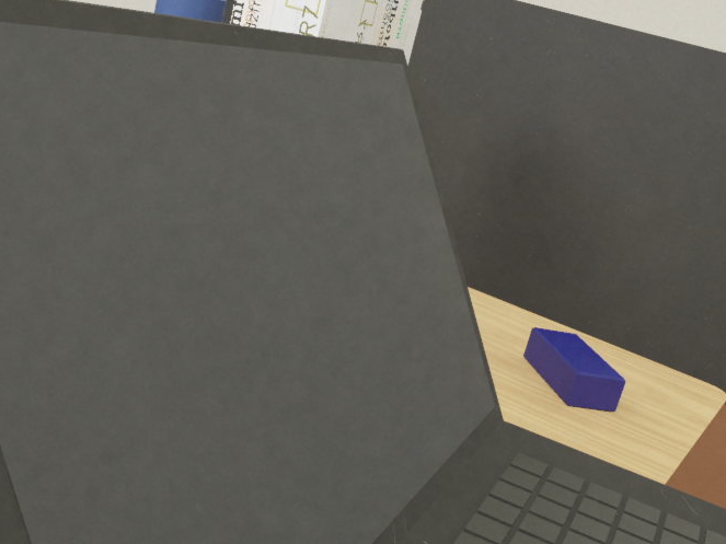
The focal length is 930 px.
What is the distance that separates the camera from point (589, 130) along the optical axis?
921 millimetres

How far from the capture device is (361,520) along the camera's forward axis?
340 mm

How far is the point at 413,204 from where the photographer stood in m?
0.456

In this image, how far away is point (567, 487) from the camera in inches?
17.45

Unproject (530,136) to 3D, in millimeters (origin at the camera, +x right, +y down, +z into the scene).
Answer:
(170, -138, 948)

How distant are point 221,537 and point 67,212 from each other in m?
0.101

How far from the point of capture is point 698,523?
1.449 ft

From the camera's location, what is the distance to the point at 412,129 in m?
0.478

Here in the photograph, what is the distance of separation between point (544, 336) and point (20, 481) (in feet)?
1.517

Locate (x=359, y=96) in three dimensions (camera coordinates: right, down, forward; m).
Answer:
(-0.001, -0.080, 0.426)

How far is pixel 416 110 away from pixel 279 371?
222mm

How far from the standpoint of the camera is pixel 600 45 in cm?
90.4

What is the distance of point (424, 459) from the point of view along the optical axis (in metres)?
0.401

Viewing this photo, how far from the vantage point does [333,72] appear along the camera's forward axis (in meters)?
0.406

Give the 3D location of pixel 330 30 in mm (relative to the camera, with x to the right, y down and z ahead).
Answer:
(-20, -146, 567)
